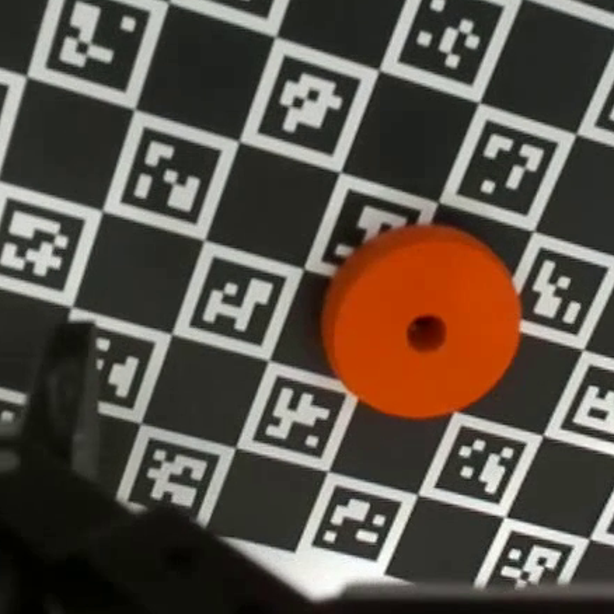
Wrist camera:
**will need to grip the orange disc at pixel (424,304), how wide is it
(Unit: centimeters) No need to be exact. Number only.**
4

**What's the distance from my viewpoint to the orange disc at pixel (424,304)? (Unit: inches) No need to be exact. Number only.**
7

